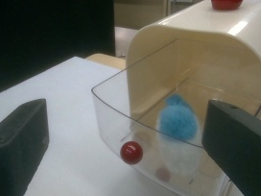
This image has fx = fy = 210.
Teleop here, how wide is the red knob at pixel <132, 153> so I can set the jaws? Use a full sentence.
The red knob at pixel <132, 153> has a width of 16 mm.
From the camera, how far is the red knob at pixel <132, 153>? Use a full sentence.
Judging by eye, the red knob at pixel <132, 153> is 154 mm from the camera.
